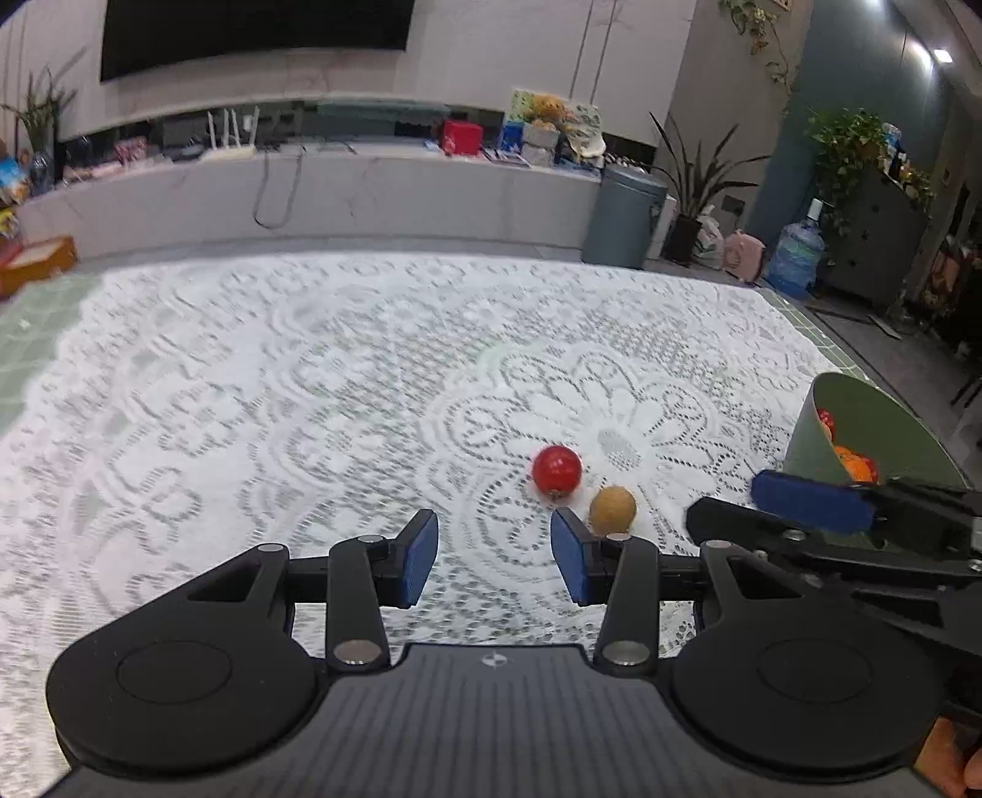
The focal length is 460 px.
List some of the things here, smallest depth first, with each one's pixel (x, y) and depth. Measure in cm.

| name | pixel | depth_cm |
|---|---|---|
| orange fruit | [858, 469] | 20.7 |
| small brown fruit | [612, 511] | 23.2 |
| red cherry tomato | [556, 470] | 24.6 |
| white router | [231, 148] | 126.6 |
| gray trash can | [630, 202] | 146.2 |
| red box | [460, 137] | 148.5 |
| green leafy plant | [695, 184] | 177.1 |
| blue water bottle | [800, 248] | 194.9 |
| pink bag | [742, 252] | 196.7 |

